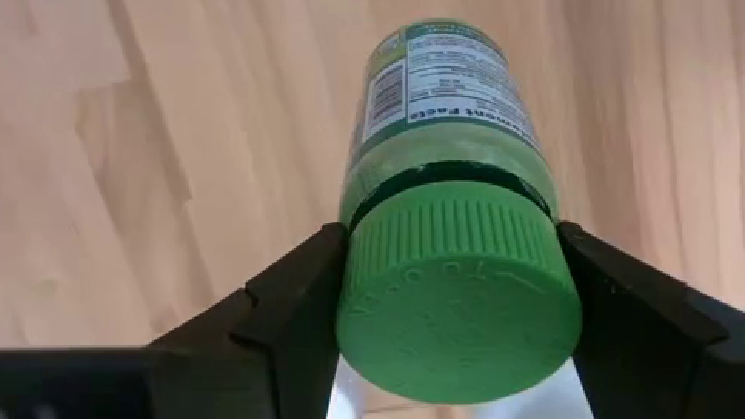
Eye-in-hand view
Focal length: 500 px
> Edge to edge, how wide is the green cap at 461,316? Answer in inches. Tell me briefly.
The green cap at 461,316 is roughly 1.5 inches across.
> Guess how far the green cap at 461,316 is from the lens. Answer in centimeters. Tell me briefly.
The green cap at 461,316 lies at roughly 8.4 centimeters from the camera.
